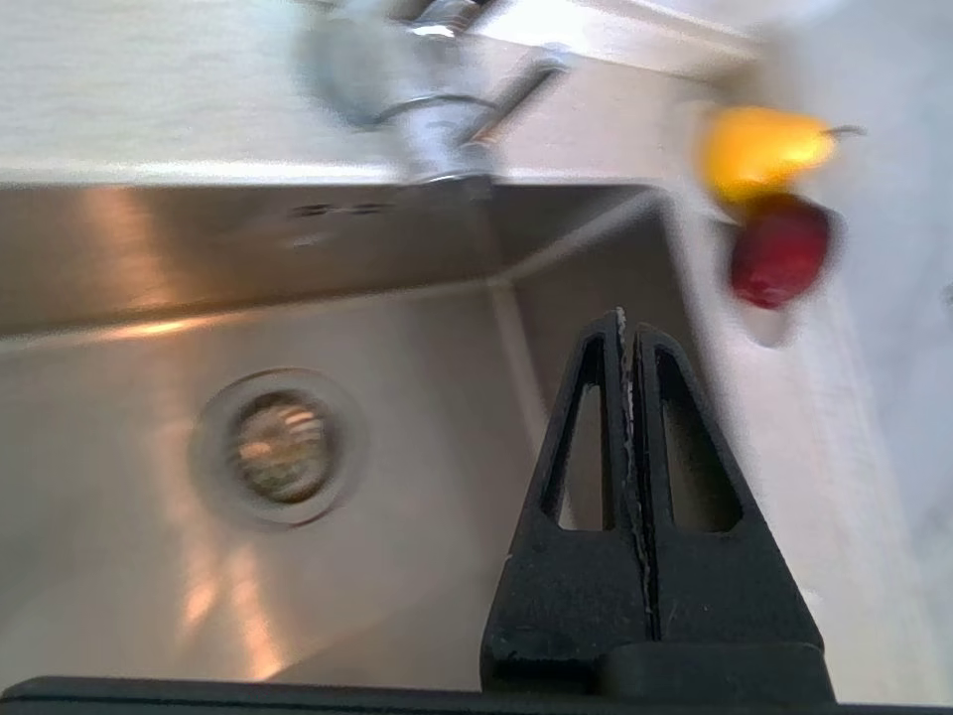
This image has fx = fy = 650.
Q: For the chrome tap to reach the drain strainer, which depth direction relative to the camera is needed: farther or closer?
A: farther
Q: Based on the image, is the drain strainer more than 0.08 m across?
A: yes
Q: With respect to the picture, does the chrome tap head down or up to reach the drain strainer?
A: down
